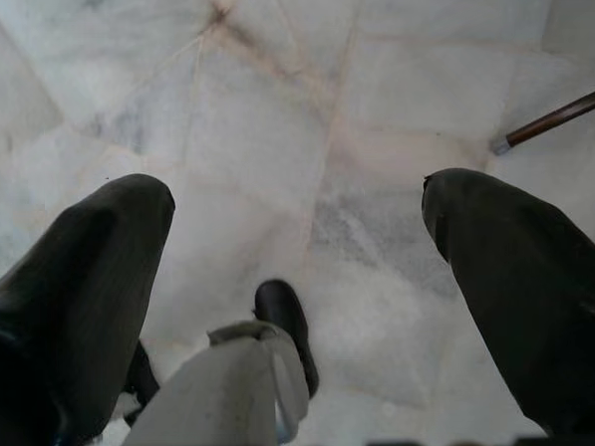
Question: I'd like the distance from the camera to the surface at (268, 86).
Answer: The surface at (268, 86) is at a depth of 24.7 in.

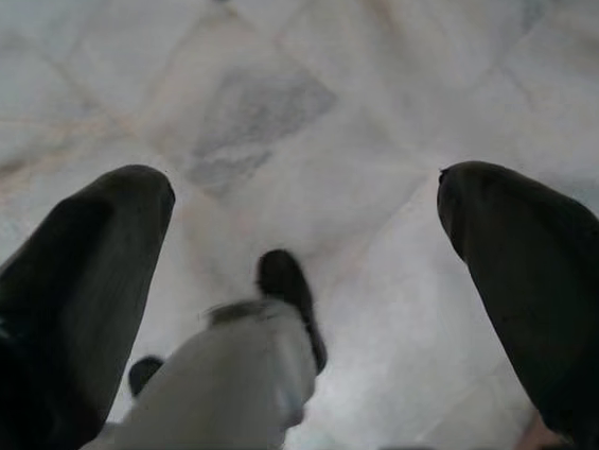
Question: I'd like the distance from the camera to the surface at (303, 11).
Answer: The surface at (303, 11) is at a depth of 25.0 in.

